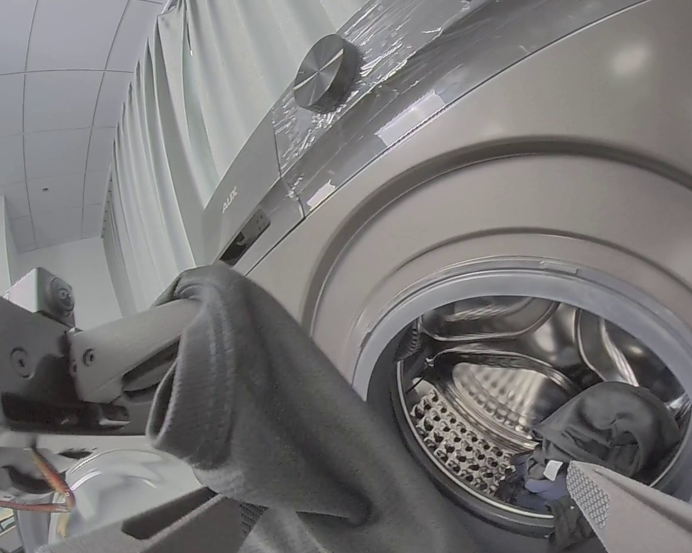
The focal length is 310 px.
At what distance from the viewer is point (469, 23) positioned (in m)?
0.143

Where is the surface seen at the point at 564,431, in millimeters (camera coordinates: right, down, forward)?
(250, 182, 277)

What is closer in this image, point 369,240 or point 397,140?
point 397,140

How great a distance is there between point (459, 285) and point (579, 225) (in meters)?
0.083

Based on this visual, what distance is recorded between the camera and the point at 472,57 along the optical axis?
0.151 m

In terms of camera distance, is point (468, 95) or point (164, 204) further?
point (164, 204)

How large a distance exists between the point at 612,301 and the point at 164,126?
1.985 m

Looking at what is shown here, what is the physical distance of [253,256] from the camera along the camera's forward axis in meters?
0.347

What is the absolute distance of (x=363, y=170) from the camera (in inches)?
8.71

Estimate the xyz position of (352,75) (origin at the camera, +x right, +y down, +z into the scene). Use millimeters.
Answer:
(-1, -142, 203)

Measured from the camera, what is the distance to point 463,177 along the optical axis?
0.180 metres

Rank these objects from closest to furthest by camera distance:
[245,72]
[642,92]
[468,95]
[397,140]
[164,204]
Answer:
[642,92], [468,95], [397,140], [245,72], [164,204]

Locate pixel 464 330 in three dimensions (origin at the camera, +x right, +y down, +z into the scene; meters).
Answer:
(0.208, 0.095, 0.518)

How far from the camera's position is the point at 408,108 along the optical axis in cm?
18.6

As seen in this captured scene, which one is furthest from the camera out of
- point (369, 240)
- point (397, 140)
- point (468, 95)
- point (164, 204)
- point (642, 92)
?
point (164, 204)

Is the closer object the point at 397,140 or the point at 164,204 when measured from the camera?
the point at 397,140

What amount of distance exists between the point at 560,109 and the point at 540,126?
14mm

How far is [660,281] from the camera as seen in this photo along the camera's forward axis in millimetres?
112

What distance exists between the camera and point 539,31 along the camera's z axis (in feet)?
0.404

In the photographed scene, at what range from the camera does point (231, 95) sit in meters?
1.242

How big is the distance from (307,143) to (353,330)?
0.163 metres

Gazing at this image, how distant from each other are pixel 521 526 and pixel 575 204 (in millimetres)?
353

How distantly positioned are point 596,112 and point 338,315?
0.250 meters
